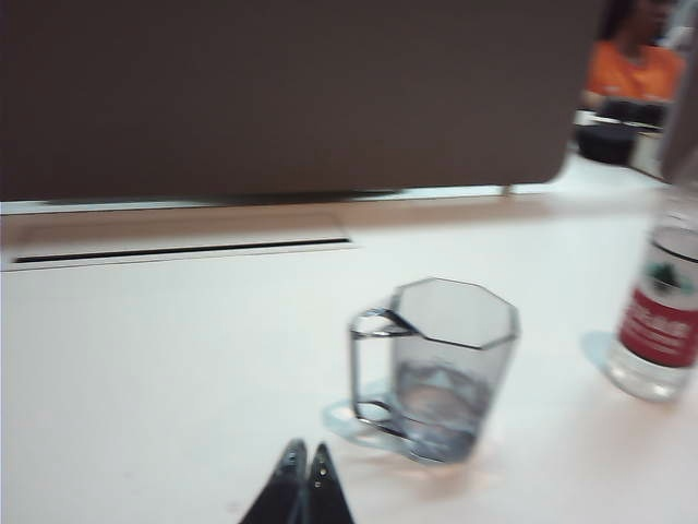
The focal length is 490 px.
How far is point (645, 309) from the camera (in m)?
0.385
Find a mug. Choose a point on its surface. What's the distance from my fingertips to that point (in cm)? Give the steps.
Where the fingertips would meet: pixel (309, 462), depth ≈ 9.5 cm
Mug: pixel (444, 367), depth ≈ 29.0 cm
Forward = object depth - fingertip depth = 29.0 - 9.5 = 19.5 cm
Right of the fingertips ≈ 6.0 cm
Down from the fingertips ≈ 2.3 cm
Distance = sqrt(forward^2 + right^2 + down^2) = sqrt(19.5^2 + 6.0^2 + 2.3^2) = 20.5 cm
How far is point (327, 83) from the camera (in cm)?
65.9
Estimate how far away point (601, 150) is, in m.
1.070
